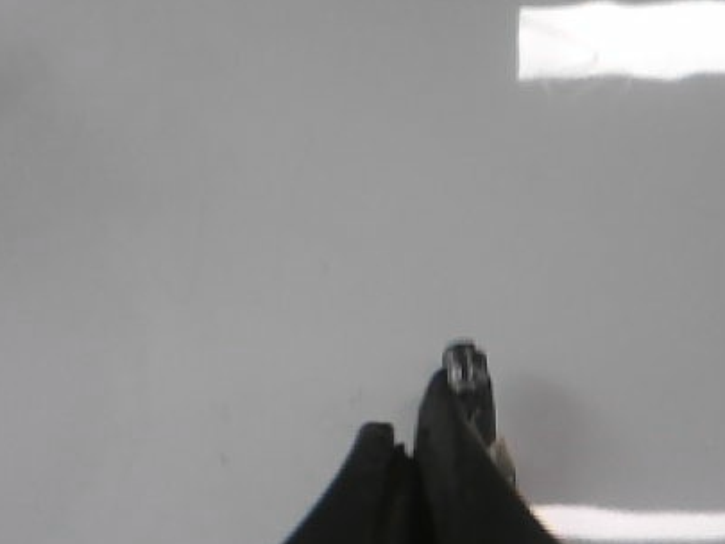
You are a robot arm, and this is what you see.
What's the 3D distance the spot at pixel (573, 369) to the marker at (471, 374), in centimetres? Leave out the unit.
5.7
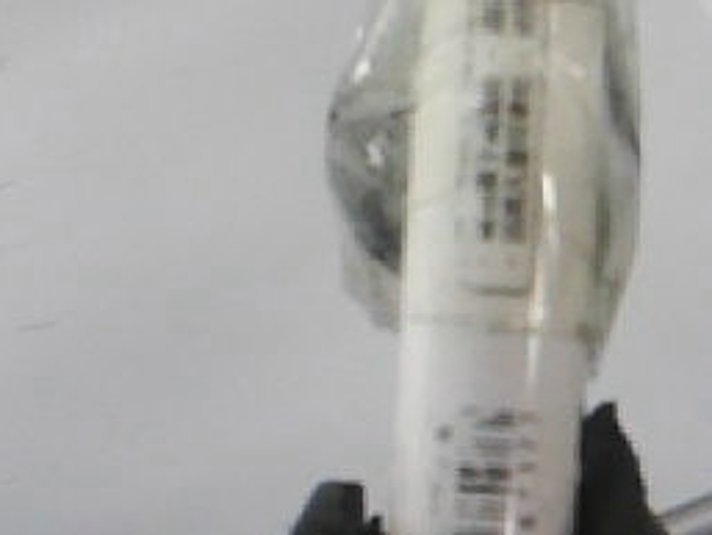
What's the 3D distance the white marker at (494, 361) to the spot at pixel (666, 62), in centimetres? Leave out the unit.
21.4
